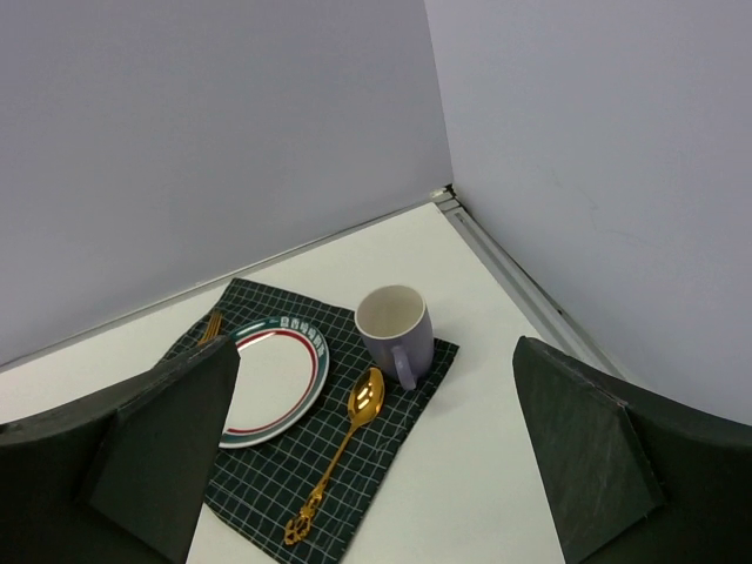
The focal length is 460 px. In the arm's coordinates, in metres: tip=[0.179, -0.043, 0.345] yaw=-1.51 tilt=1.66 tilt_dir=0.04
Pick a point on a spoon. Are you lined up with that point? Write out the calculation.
Spoon: pixel (341, 447)
Spot straight below the gripper: below the picture
Gap right in the picture ~ -0.127 m
Gap up in the picture ~ 0.148 m
Picture right, in the arm's axes = (cos(yaw), sin(yaw)) = (cos(-1.51), sin(-1.51)) = (0.061, -0.998)
Picture up, in the arm's axes = (-sin(yaw), cos(yaw)) = (0.998, 0.061)
Move = gap right * picture right + gap up * picture up = -0.127 * (0.061, -0.998) + 0.148 * (0.998, 0.061) = (0.140, 0.136) m
Target = tip + move = (0.179, -0.043) + (0.140, 0.136) = (0.319, 0.093) m
Length of the move = sqrt(0.140**2 + 0.136**2) = 0.195 m
Lined up (within 0.02 m)? 0.195 >= 0.02, so no
